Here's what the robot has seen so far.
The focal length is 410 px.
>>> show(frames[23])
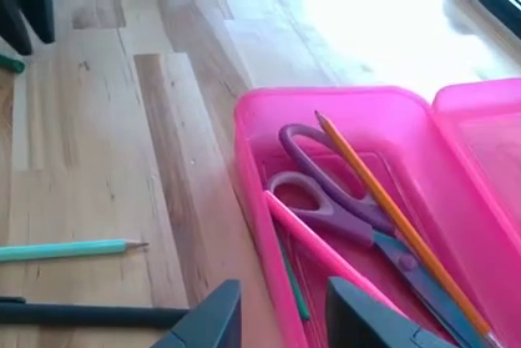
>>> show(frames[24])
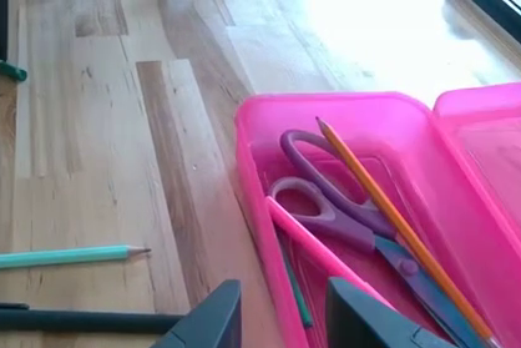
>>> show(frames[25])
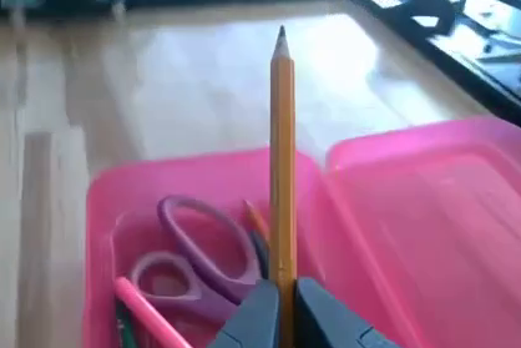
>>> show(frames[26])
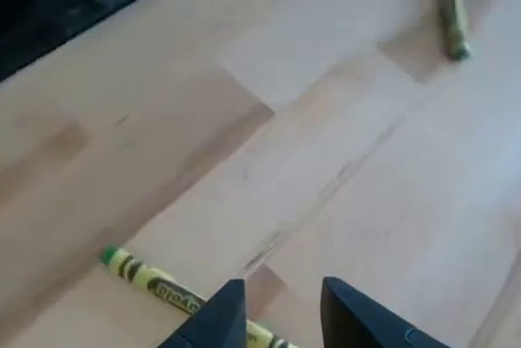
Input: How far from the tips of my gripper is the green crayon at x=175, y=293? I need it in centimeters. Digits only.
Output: 5.4
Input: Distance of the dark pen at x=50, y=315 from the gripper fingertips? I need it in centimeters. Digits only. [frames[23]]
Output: 13.5
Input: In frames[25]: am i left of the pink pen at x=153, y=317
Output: no
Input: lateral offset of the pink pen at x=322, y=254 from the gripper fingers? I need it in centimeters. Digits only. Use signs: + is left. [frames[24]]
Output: -3.4
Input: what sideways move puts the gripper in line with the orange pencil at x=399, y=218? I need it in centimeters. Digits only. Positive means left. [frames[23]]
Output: -8.5
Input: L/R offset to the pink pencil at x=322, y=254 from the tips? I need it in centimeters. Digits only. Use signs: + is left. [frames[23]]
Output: -3.3
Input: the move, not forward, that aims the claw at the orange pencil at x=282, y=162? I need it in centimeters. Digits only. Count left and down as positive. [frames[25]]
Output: [0.0, -3.3]
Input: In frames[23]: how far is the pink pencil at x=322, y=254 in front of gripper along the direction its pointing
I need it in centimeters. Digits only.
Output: 10.9
